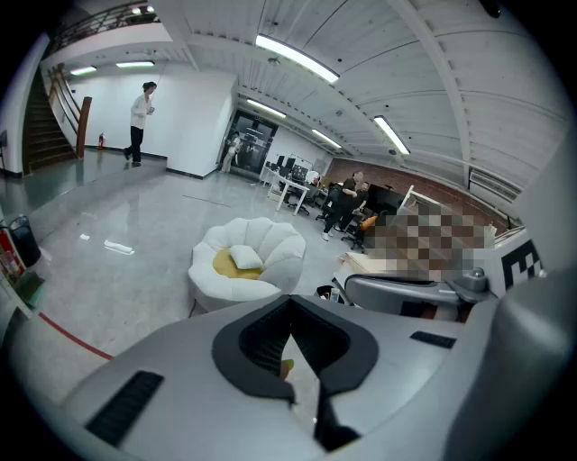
Distance of point <309, 259> from camera < 0.8 meters? (yes/no)
Answer: No
Work out how far point <374, 114> is from the camera's viewpoint. Measure in m.
Answer: 2.11 meters
Give an estimate of the distance between point <380, 147> and point <381, 212>. Measure in m.
Answer: 2.37 meters
Say the depth of point <380, 147>. Measure in m.
Answer: 3.27 meters
Judge whether point <228, 190> lies more than 2 meters away from the camera. (yes/no)
Answer: Yes
